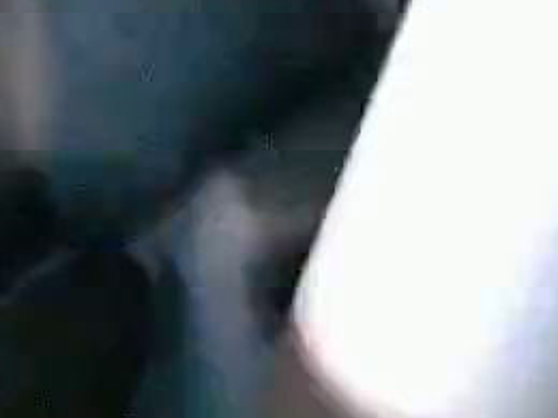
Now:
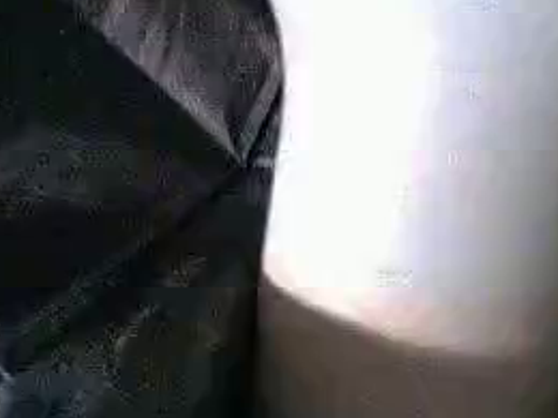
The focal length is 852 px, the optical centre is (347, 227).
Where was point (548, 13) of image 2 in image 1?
moved
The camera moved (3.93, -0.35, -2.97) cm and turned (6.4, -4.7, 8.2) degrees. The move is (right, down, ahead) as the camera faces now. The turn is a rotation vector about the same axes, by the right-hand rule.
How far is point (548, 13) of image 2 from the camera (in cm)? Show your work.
Match in image 1: it moved, so can't triangulate
Depth ≈ 7.7 cm
